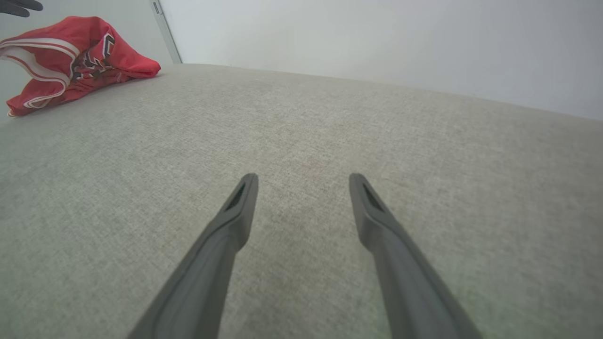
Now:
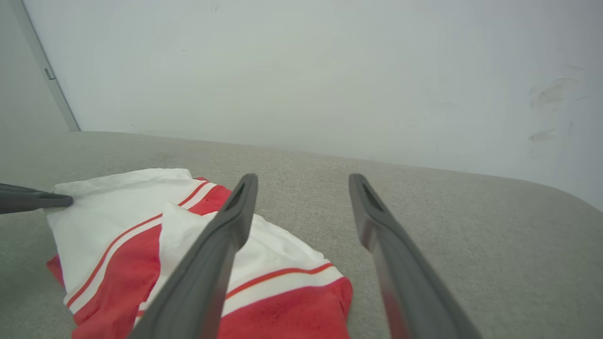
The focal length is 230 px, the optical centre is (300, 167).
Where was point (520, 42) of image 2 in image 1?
out of view
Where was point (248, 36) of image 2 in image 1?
out of view
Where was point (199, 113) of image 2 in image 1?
[301, 46]
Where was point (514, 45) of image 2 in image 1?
out of view
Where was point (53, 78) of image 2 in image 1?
[162, 13]
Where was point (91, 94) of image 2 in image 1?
[193, 28]
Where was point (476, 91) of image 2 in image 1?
out of view
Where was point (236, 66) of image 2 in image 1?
out of view
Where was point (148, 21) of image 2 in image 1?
out of view
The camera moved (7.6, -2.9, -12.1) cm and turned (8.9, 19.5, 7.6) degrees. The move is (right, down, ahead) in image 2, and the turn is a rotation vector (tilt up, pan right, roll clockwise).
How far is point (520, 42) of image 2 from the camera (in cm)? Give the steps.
Same point in image 1: out of view, so can't triangulate
Estimated depth ≈ 41.6 cm
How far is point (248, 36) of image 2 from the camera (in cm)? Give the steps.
Same point in image 1: out of view, so can't triangulate
Estimated depth ≈ 52.8 cm
